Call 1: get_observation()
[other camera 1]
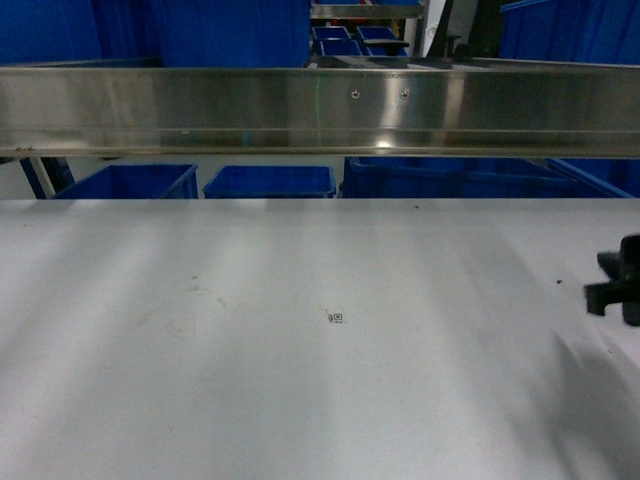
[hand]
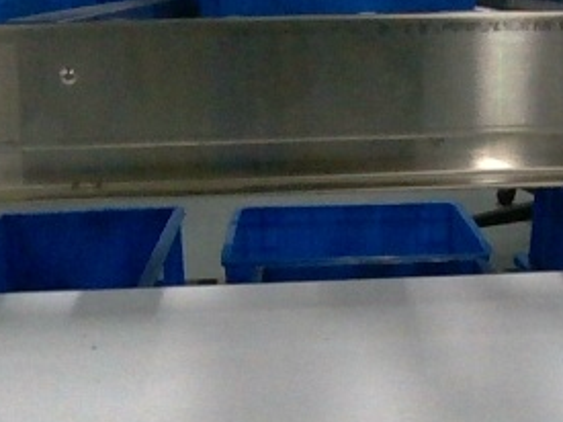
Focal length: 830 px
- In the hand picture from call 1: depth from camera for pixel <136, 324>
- 528 mm
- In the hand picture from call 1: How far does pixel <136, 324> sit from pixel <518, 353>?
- 237 mm
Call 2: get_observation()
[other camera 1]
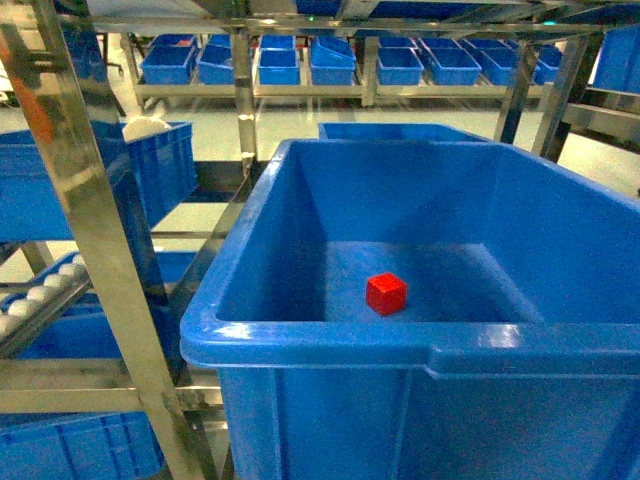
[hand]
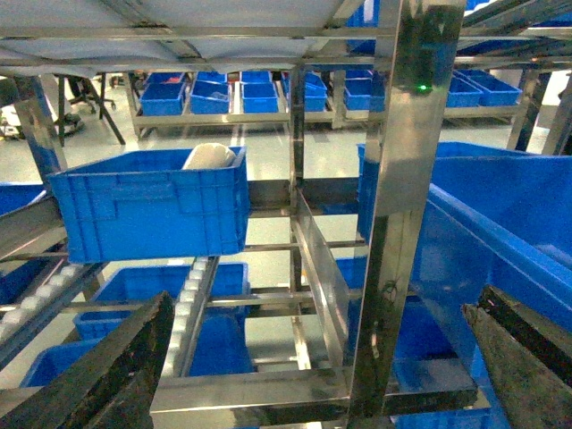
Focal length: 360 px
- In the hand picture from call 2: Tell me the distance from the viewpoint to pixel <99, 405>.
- 67 mm
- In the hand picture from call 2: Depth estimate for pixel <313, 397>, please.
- 369 mm
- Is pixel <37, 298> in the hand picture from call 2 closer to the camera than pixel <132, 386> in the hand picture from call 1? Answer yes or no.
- no
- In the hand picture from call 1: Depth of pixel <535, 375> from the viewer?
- 455 mm
